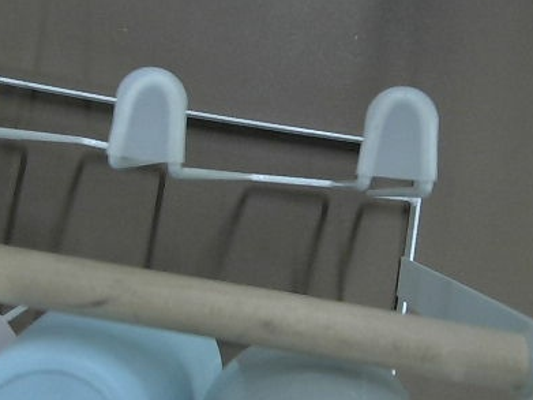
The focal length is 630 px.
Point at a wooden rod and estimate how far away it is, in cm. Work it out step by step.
Pixel: (175, 306)
Opposite edges: (176, 329), (185, 278)
Span in the image = √((185 - 176)² + (329 - 278)²) = 52 px
True span ≈ 1.2 cm
Depth = focal length · true span / span in the image = 630 · 1.2 / 52 = 14.5 cm
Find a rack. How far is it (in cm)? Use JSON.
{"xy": [146, 116], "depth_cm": 16.8}
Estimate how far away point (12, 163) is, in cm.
32.3
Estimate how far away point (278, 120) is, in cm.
32.6
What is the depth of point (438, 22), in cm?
32.9
